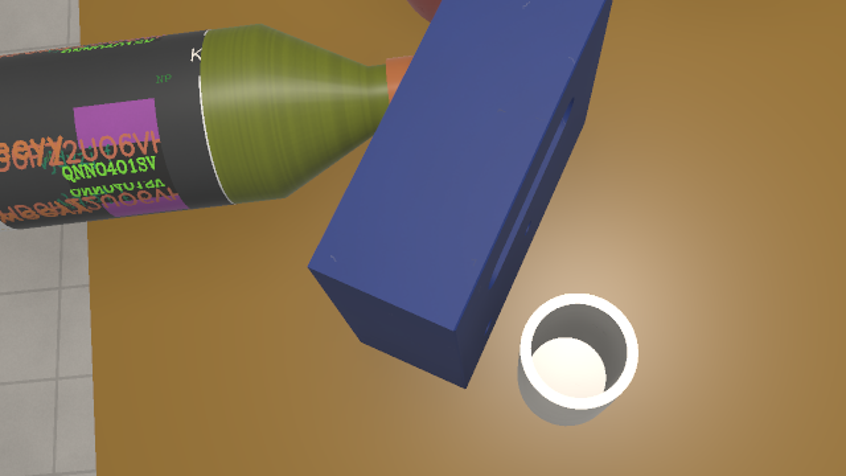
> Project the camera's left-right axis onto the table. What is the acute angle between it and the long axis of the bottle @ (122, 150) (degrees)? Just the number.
6
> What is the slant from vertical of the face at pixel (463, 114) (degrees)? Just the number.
90
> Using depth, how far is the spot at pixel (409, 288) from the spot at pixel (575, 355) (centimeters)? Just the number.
12.3
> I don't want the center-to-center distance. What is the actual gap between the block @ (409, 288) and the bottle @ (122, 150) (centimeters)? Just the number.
0.5
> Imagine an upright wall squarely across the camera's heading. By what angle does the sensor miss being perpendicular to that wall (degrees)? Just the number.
17
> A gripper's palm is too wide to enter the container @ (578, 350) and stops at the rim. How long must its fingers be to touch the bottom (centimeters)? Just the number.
5.6
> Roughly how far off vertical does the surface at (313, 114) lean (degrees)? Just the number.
48
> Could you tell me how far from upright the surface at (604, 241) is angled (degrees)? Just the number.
90
